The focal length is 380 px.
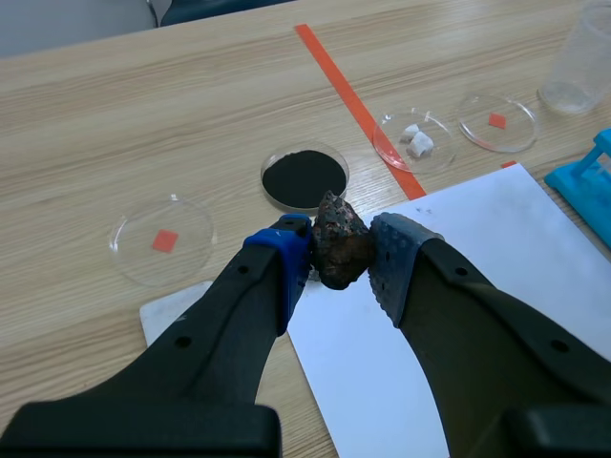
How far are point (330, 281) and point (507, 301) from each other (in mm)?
69

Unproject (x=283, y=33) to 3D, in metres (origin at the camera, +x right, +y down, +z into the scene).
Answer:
(-0.036, -0.280, 0.516)

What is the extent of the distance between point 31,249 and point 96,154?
11.9cm

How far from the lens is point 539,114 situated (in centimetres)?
44.6

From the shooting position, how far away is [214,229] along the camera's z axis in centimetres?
35.0

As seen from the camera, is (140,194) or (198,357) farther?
(140,194)

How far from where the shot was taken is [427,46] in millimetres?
510

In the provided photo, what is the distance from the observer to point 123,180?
0.377 metres

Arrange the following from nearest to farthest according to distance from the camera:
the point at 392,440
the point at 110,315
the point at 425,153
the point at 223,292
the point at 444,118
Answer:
the point at 223,292 < the point at 392,440 < the point at 110,315 < the point at 425,153 < the point at 444,118

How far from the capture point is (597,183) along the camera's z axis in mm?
369

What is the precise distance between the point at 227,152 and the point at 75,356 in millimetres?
235

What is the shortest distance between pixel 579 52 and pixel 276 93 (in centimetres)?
33.5

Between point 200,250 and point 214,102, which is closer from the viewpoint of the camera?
point 200,250

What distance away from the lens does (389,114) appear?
43.7cm

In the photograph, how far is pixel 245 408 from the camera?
0.053 meters

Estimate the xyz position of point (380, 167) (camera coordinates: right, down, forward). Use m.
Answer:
(0.075, -0.072, 0.395)

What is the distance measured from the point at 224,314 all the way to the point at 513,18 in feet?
2.171

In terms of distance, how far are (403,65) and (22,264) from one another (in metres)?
0.477

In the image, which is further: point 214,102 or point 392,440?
point 214,102

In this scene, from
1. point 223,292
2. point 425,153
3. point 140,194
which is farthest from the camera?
point 425,153

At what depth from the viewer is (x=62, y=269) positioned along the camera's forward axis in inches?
12.78

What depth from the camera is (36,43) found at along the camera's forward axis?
895mm

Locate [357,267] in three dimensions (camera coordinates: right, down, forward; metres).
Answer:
(0.018, 0.012, 0.143)
